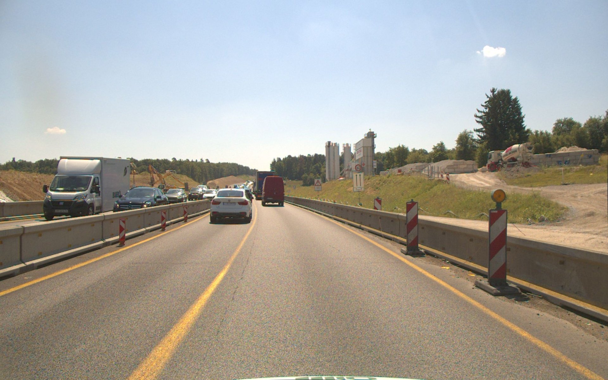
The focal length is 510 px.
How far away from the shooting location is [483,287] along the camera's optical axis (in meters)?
8.13

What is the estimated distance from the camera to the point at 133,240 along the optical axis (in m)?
15.0

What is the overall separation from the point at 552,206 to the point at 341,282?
23753 millimetres

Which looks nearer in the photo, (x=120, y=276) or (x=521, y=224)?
(x=120, y=276)

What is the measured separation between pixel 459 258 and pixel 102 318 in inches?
280

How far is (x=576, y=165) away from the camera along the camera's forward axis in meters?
67.6

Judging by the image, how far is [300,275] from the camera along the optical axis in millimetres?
9198

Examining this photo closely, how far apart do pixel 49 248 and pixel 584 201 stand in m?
27.5

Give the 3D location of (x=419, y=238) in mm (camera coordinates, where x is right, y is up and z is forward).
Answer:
(2873, -1284, 13250)

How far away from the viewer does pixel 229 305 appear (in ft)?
22.3

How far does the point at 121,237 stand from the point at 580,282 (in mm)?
10552

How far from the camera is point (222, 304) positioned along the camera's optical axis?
6.92 m

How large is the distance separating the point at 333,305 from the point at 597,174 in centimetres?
5143

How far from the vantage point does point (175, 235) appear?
16.6 meters

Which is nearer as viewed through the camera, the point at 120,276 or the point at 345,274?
the point at 120,276

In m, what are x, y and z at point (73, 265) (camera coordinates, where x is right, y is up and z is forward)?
(-4.62, -1.48, 10.03)

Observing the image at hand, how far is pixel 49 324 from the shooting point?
5.83 metres

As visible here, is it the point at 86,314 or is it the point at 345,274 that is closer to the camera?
the point at 86,314

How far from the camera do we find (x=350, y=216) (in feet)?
75.6

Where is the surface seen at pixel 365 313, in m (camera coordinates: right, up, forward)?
(0.70, -1.50, 6.34)

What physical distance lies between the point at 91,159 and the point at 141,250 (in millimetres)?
15311

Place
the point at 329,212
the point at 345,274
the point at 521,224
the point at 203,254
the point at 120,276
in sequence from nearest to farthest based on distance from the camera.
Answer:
the point at 120,276, the point at 345,274, the point at 203,254, the point at 521,224, the point at 329,212

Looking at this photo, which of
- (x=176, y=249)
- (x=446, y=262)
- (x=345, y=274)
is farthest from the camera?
(x=176, y=249)
